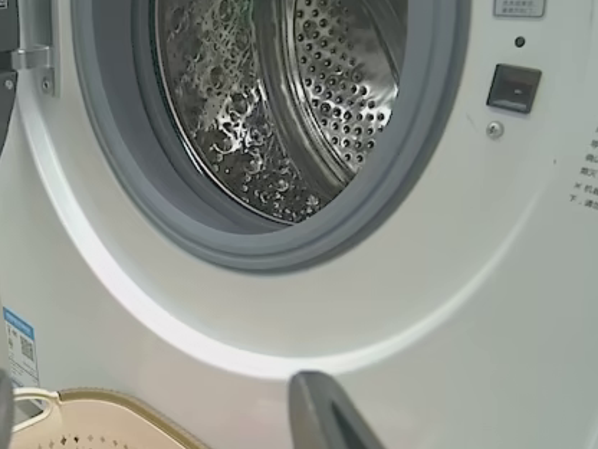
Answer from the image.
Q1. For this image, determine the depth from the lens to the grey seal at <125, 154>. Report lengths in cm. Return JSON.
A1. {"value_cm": 57.8}

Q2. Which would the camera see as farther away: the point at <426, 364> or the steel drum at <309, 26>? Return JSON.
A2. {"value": "steel drum at <309, 26>"}

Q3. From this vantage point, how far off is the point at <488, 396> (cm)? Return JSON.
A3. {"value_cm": 41.2}

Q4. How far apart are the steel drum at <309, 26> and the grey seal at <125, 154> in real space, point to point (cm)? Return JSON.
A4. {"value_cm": 16.4}

